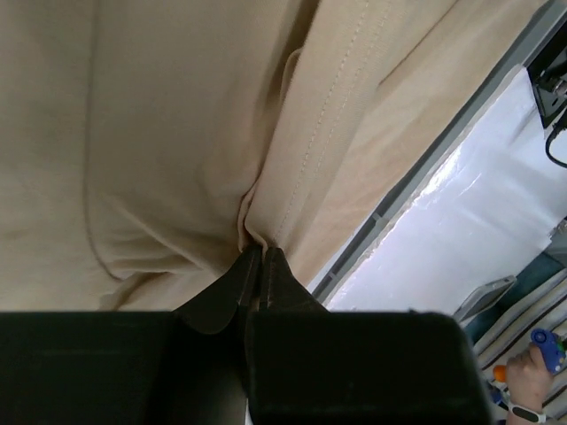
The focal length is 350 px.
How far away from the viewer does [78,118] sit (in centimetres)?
9.5

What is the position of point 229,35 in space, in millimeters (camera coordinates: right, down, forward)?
(-14, -53, 102)

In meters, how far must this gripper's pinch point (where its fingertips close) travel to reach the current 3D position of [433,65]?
0.117

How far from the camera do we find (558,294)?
0.772 metres

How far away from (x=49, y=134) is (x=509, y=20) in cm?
21.6

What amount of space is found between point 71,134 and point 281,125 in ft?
0.218

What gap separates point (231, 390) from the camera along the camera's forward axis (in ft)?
0.209

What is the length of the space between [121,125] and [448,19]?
0.143m

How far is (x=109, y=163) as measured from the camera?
0.350 feet

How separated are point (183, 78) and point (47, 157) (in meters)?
0.045

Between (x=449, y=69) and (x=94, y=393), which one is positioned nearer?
(x=94, y=393)

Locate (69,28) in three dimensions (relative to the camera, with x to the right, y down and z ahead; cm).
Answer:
(-4.9, -4.5, 8.2)

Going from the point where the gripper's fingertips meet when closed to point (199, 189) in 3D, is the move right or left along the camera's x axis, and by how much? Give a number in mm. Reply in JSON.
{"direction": "left", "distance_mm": 23}

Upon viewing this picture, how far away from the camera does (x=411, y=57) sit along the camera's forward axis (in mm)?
149

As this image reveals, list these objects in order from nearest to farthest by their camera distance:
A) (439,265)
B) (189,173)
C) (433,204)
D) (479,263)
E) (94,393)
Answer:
(94,393)
(189,173)
(433,204)
(439,265)
(479,263)

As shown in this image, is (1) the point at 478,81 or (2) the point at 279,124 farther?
(1) the point at 478,81

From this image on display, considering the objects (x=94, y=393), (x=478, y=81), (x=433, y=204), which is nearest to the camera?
(x=94, y=393)

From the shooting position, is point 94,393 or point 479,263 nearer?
point 94,393

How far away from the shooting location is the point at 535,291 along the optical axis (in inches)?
31.43

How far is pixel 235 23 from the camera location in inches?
3.96

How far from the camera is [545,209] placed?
481 mm

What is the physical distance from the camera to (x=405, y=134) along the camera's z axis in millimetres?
187

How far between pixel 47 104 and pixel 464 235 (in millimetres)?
376

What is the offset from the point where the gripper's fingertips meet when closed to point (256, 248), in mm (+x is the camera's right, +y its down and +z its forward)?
(-3, -4, -8)

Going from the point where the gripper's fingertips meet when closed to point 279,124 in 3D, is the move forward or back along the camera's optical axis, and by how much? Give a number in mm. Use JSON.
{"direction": "back", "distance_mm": 24}

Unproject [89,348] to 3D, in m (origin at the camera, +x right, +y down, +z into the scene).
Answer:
(-0.018, 0.013, 0.032)

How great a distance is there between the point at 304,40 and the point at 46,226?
0.103 metres
